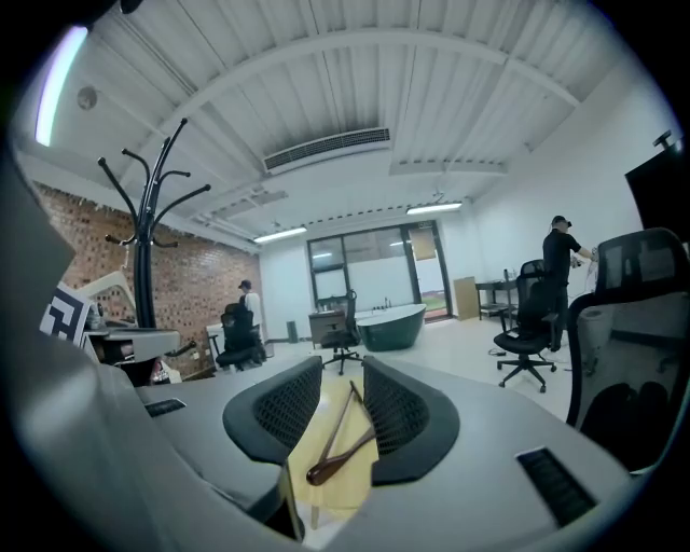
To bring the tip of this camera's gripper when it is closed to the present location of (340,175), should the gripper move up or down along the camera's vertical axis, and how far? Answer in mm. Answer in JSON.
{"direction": "up", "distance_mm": 1578}

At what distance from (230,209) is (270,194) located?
1.036 m

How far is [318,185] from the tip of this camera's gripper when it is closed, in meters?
2.908

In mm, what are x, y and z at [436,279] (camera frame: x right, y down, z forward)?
(3098, 253, 4938)

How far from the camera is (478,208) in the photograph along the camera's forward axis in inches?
154.16

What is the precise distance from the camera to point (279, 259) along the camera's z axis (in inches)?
220.47

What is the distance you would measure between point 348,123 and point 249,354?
376.5 cm

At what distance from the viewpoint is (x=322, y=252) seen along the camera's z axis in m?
5.720

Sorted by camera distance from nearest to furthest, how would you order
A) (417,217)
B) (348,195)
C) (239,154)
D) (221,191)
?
(239,154) < (221,191) < (348,195) < (417,217)

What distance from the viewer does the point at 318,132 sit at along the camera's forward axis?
179.8cm

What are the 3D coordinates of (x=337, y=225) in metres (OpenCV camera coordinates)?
(-0.126, -1.488, 5.137)

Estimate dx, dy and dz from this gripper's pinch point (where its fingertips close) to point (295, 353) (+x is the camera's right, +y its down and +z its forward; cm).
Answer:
(-124.7, 216.2, 400.4)

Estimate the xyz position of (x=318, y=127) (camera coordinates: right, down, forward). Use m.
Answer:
(-0.306, -1.900, 1.723)

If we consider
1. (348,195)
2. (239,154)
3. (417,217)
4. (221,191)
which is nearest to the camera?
(239,154)

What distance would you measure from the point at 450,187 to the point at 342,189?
9.222 feet

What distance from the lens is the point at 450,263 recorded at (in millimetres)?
4546

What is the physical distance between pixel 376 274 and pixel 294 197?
11.173 feet

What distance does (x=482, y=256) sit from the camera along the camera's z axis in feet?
13.527

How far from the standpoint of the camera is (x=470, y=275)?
14.271 ft

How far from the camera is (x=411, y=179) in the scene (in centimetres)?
320.4

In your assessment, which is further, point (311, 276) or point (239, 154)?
point (311, 276)

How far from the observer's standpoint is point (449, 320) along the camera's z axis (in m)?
4.417

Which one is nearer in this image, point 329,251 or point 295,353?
point 295,353

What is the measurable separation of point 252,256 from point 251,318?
10.195 ft

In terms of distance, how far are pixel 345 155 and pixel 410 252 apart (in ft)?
13.266

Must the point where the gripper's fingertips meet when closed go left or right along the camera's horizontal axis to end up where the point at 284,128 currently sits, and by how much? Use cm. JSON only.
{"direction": "left", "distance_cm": 73.5}

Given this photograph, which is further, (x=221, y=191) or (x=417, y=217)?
(x=417, y=217)
